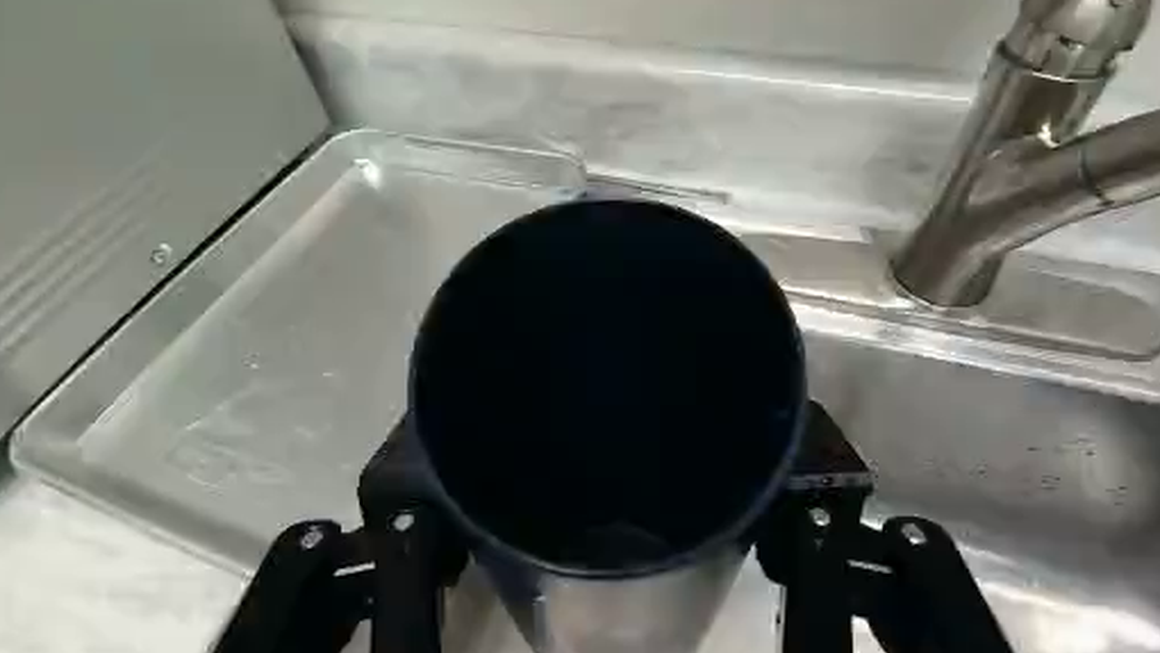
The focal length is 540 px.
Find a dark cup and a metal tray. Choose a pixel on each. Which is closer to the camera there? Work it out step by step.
Dark cup: pixel (610, 356), depth ≈ 15.7 cm
Metal tray: pixel (226, 419), depth ≈ 29.8 cm
Compare the depths: 15.7 < 29.8
Closer to the camera: dark cup
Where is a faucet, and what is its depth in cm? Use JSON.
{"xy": [1024, 178], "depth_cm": 22.9}
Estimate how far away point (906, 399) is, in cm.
32.6
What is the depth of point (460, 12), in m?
0.401
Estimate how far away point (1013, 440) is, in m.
0.320
